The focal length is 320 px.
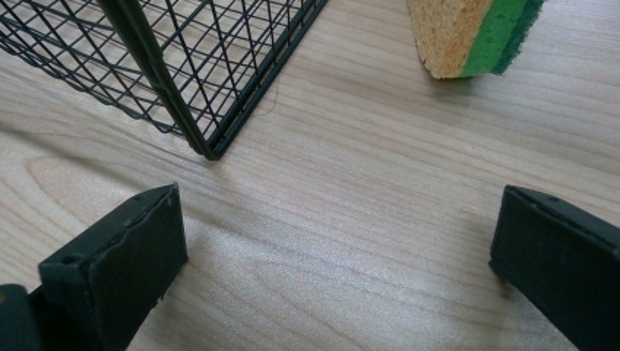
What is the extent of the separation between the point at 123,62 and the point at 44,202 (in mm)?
63

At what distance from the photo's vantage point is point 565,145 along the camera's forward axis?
11.1cm

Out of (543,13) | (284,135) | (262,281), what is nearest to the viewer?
(262,281)

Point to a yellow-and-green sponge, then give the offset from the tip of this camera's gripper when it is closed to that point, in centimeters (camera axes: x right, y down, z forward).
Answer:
[470, 32], offset (4.3, -5.4, -1.1)

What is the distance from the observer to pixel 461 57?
108 millimetres

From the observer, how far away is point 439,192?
0.340 feet

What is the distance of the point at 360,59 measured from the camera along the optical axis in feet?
0.43

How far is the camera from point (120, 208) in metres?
0.07

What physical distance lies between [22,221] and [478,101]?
16.4 centimetres

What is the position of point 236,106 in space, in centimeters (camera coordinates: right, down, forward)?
(-2.6, -2.5, 11.4)

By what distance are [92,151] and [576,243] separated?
141mm

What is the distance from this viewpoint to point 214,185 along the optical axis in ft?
0.35

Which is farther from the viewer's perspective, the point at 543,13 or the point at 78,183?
the point at 543,13

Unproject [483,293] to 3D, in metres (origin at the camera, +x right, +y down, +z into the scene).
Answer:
(0.050, 0.033, 0.090)

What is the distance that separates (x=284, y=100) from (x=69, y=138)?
0.08 metres

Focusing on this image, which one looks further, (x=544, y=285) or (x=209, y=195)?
(x=209, y=195)

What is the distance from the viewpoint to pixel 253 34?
0.453ft

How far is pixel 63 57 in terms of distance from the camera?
0.13 m
